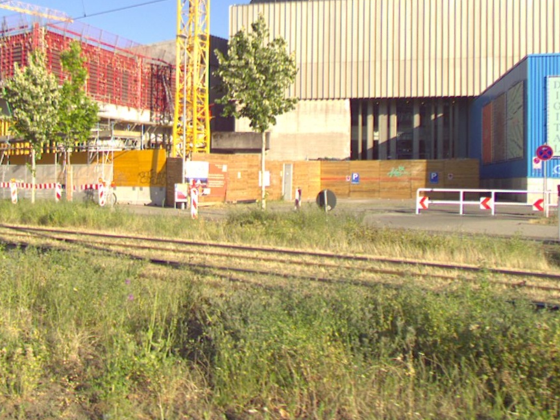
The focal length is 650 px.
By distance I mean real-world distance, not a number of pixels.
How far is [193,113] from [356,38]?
16.4 metres

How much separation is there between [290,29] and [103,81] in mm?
18366

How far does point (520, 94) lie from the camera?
130ft

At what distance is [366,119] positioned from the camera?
61.0m

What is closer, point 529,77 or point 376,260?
point 376,260

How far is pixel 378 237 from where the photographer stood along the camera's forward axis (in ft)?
47.8

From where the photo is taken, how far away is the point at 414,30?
57811 mm

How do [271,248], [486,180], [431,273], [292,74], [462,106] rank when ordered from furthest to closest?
[462,106] > [486,180] > [292,74] > [271,248] > [431,273]

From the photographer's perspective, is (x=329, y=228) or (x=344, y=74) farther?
(x=344, y=74)

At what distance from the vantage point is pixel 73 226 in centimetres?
1818

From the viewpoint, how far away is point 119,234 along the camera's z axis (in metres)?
17.2

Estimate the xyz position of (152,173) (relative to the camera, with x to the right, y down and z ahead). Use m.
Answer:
(-6.96, -1.90, 34.75)

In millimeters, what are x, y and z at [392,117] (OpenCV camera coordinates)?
(9992, -8198, 60687)

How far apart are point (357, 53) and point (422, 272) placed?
49433 millimetres

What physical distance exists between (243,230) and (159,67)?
4457 cm

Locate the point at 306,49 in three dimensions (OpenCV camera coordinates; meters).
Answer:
(2.33, -14.17, 59.01)

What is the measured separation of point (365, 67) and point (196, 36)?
15.3m

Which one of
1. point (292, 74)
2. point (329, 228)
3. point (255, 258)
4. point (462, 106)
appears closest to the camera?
point (255, 258)

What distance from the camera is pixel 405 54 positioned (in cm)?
5801

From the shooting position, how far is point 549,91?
37870 mm

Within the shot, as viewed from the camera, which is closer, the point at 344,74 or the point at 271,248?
the point at 271,248

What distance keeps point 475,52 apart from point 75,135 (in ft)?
120

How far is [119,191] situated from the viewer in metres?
35.9
